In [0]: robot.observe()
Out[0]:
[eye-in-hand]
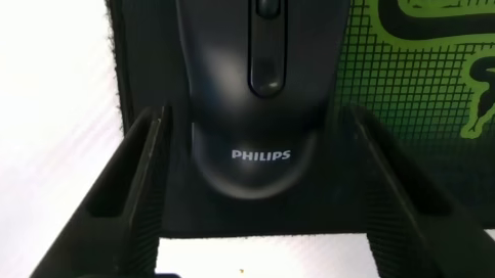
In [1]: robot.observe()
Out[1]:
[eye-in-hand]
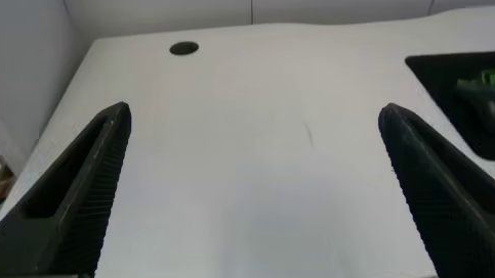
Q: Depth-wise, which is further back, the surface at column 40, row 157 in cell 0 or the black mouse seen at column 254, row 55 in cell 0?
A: The surface at column 40, row 157 in cell 0
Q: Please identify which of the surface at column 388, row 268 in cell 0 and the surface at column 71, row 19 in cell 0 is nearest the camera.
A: The surface at column 388, row 268 in cell 0
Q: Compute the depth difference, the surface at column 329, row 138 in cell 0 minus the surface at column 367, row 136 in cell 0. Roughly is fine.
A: Around 2 in
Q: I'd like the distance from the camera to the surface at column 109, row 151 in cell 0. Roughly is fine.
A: Around 6 in
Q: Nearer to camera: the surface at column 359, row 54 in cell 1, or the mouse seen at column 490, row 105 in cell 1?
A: The mouse seen at column 490, row 105 in cell 1
